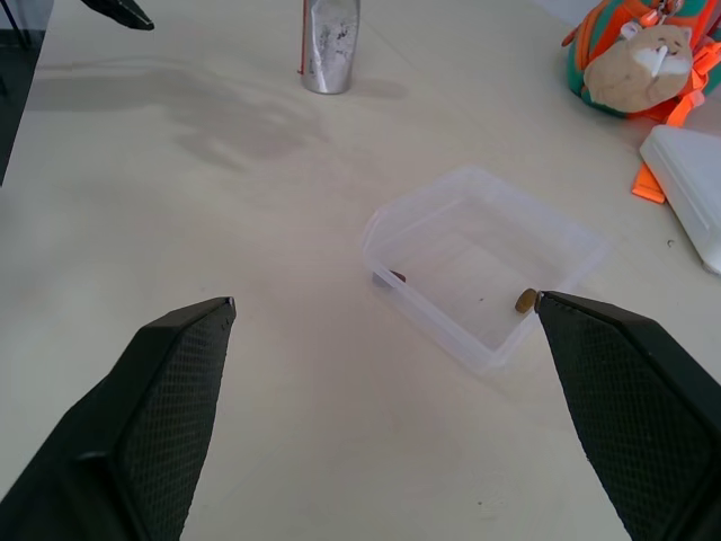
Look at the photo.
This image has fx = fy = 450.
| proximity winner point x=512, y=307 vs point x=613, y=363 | Point x=613, y=363. |
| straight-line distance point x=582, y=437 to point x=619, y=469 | 0.011 meters. |
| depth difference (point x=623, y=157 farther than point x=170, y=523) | 0.356 meters. |
